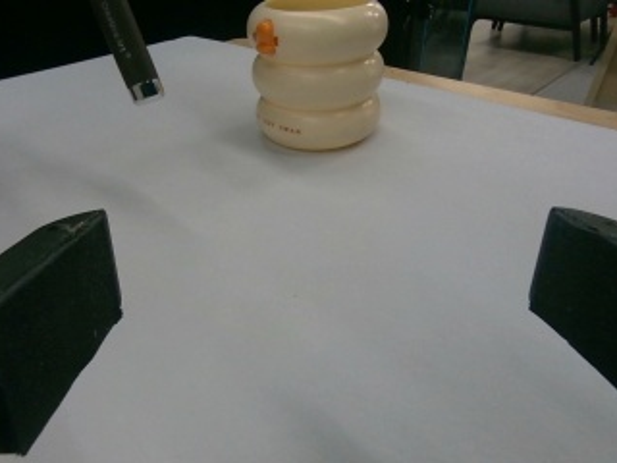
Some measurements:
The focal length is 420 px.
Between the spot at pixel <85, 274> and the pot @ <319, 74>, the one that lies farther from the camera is the pot @ <319, 74>.
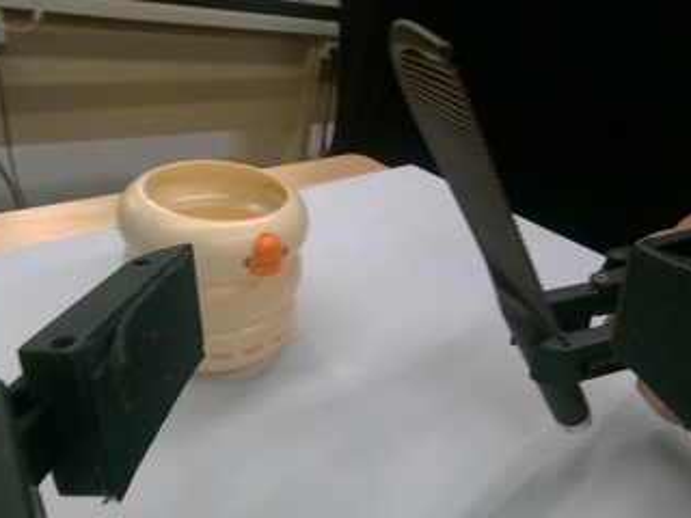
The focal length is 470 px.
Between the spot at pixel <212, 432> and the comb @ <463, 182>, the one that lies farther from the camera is the spot at pixel <212, 432>.
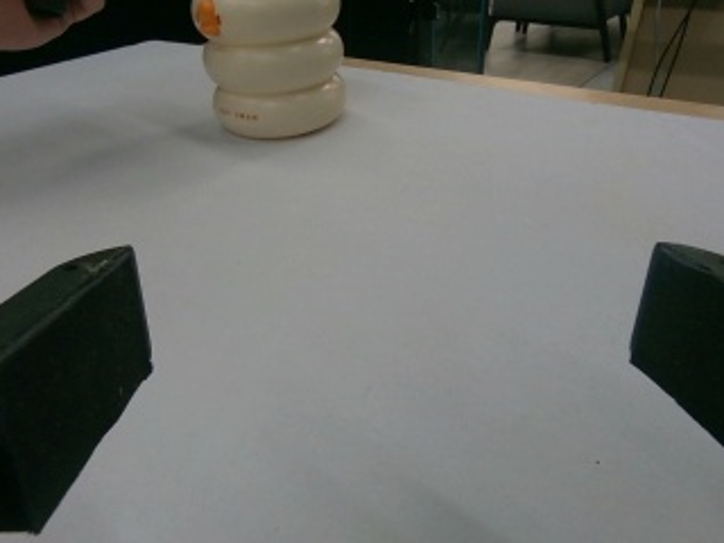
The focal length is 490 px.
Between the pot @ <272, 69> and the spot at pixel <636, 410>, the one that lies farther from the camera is the pot @ <272, 69>.
